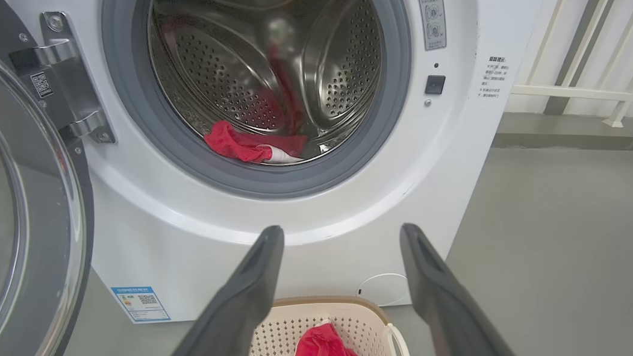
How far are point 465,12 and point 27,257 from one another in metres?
0.440

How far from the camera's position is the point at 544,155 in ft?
3.476

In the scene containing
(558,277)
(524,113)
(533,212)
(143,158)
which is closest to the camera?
(143,158)

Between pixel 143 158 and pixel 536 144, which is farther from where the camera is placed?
pixel 536 144

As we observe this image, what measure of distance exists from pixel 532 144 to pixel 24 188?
1.453 m

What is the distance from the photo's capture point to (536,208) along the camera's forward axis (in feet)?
2.658

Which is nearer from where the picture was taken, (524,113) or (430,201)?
(430,201)

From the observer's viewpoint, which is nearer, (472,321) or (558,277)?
(472,321)

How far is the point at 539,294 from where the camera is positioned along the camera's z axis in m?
0.575

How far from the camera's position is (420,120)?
1.165 feet

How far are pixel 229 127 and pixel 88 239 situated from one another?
24.1 centimetres

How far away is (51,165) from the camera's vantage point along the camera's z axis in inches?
8.22

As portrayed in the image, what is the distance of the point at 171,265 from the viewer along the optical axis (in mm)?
450

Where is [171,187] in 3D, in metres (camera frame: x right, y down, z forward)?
(-0.184, 0.013, 0.390)

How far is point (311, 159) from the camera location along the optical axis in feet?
1.402

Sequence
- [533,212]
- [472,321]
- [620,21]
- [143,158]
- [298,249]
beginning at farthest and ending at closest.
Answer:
[620,21] → [533,212] → [298,249] → [143,158] → [472,321]

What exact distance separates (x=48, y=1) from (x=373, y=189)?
0.388 meters

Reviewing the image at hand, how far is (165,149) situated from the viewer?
0.361 m

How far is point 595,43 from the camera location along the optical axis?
103.2 cm

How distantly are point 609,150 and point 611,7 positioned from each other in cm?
55.3

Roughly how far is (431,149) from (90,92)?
38.8 cm

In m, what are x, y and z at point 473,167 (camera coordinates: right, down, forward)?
(0.209, -0.014, 0.376)

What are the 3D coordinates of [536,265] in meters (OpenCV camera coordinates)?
(0.522, 0.208, 0.641)
